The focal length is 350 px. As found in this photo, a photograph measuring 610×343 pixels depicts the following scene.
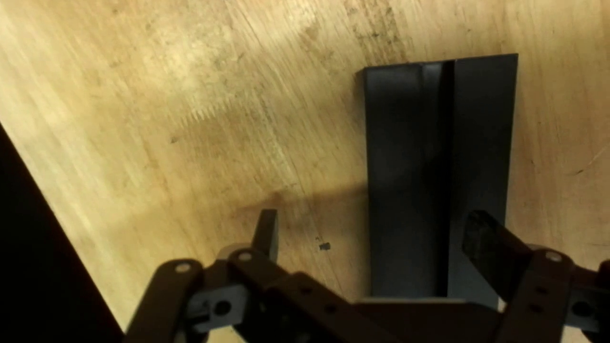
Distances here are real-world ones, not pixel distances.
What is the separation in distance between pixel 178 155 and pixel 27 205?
0.104 meters

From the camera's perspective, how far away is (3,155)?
0.200 m

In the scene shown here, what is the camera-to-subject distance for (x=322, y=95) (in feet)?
0.554

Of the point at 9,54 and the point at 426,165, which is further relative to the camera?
the point at 9,54

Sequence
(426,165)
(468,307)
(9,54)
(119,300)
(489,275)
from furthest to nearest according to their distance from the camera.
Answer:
1. (119,300)
2. (9,54)
3. (426,165)
4. (489,275)
5. (468,307)

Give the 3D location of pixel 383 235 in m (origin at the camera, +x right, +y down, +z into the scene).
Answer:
(0.038, 0.030, 0.171)

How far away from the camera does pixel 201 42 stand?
168mm

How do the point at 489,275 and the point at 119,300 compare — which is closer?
the point at 489,275

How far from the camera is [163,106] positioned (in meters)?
0.180

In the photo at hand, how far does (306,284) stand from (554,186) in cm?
14.8

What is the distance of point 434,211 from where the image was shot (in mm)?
166

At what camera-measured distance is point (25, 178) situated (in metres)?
0.203

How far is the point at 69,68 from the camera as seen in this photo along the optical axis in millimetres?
180

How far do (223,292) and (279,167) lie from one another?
0.083m

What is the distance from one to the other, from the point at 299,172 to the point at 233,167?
3.5 cm

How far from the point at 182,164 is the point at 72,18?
3.45 inches

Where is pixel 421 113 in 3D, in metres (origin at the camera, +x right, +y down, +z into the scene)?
(0.050, -0.026, 0.152)

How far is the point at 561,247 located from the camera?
181 mm

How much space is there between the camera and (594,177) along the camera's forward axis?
0.169m

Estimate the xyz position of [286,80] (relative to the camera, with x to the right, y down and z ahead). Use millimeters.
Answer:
(-10, -45, 169)

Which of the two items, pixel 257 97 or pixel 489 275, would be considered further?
pixel 257 97

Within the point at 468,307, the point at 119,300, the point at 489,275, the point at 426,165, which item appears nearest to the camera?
the point at 468,307

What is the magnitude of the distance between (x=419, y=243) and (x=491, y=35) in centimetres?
10.0
